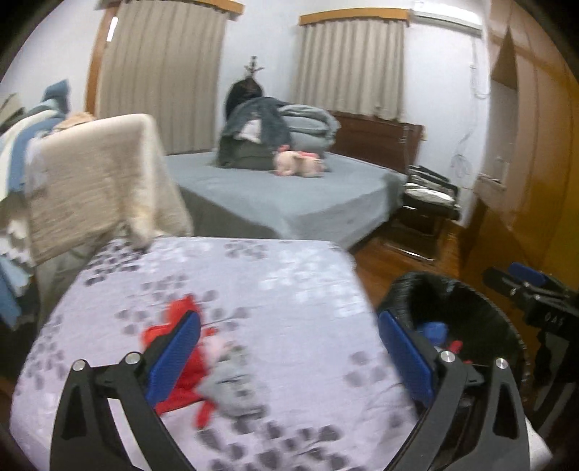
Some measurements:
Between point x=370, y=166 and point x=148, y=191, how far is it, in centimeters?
roughly 199.3 centimeters
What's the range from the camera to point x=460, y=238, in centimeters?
roughly 180.7 centimeters
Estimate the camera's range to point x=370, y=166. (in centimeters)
roughly 194.0 centimeters
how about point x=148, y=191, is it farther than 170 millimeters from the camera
yep
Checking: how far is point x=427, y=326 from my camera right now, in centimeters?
roughly 38.4 centimeters
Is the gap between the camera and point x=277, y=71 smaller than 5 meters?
yep
